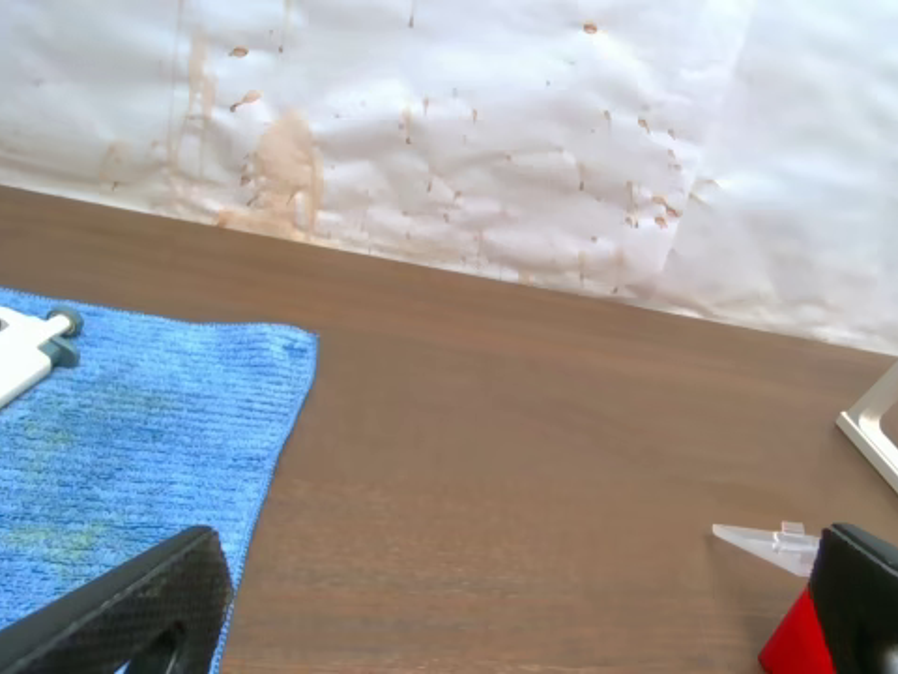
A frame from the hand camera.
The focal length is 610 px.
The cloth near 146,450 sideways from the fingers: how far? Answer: left 7.9in
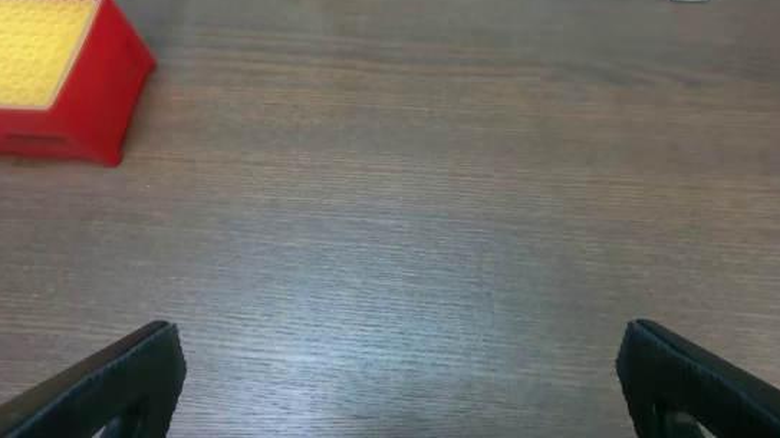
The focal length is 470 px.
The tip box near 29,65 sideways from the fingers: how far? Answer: left 7.8in
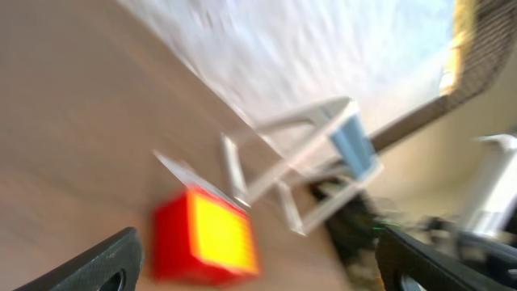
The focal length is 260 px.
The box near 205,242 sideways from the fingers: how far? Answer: left 2.2in
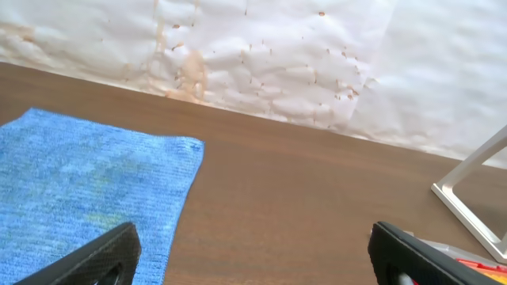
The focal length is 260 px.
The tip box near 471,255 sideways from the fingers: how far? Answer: right 12.0in
